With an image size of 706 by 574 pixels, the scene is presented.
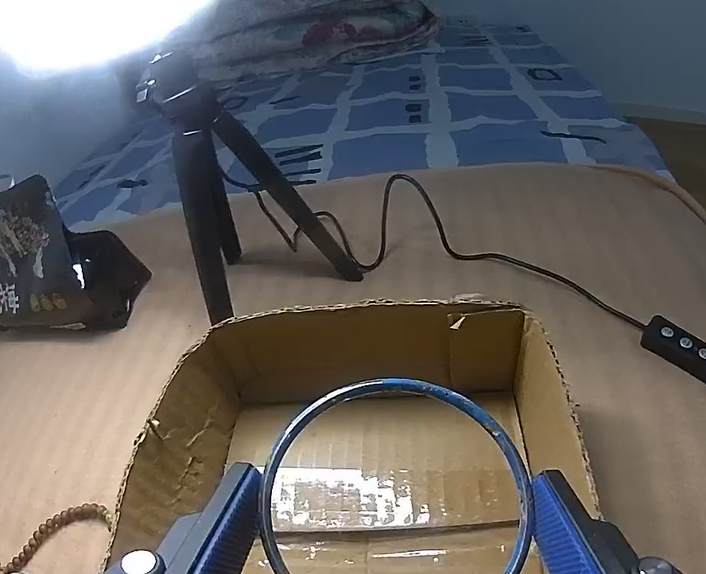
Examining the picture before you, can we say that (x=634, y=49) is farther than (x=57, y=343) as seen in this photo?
Yes

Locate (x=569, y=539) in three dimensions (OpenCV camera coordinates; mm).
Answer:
(43, 49, 76)

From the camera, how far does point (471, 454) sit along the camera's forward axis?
21.2 cm

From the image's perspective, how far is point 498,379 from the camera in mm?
230

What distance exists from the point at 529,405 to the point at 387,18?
0.91 meters

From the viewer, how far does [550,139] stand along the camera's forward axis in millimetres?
508

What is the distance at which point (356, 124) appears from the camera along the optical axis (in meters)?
0.64

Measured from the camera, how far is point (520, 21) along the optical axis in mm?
1226

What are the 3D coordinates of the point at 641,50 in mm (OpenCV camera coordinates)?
(910, -816, 1191)

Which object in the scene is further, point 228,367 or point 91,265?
point 91,265

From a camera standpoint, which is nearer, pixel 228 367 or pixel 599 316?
pixel 228 367

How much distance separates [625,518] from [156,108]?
335 mm

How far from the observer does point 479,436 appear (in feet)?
0.72

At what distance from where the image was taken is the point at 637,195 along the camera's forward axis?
376 millimetres

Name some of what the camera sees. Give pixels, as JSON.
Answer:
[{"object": "blue bangle", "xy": [396, 386]}]

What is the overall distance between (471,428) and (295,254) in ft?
0.71

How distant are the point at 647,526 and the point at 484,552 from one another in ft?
0.27

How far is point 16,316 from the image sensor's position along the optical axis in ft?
1.20
